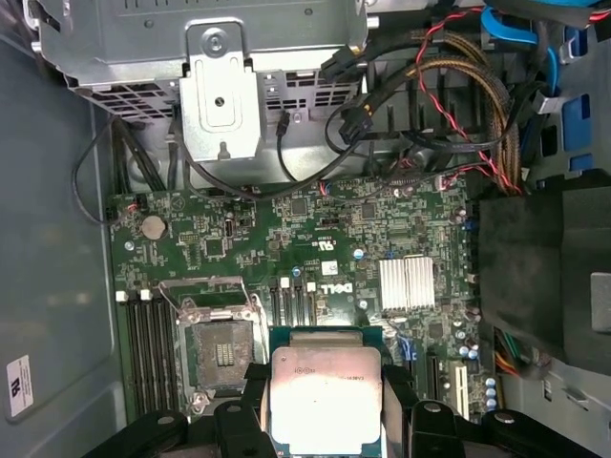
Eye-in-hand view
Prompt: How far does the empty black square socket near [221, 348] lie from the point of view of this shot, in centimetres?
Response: 32.2

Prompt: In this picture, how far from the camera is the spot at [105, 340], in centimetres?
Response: 30.8

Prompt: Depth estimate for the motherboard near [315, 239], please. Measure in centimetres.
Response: 32.2

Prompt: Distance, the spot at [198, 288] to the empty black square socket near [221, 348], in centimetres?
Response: 5.5

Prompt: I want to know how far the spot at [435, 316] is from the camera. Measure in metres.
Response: 0.324

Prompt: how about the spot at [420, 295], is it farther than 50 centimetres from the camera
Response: No

